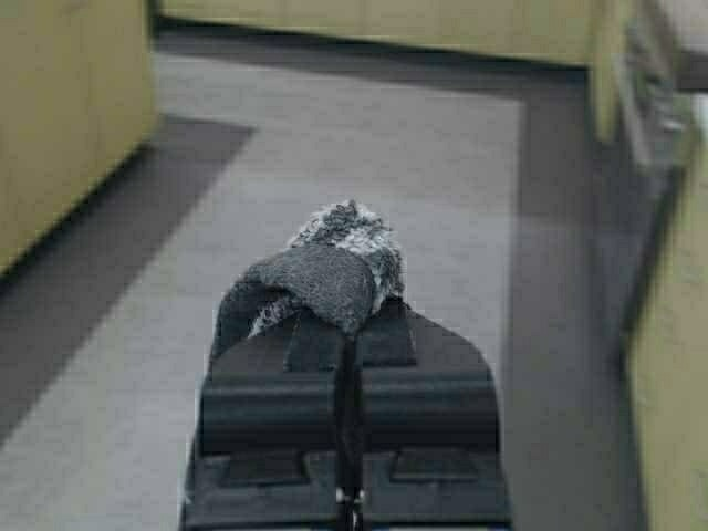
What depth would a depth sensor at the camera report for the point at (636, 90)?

1.88m

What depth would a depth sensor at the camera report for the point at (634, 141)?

1.76m

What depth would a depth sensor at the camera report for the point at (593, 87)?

3.29m

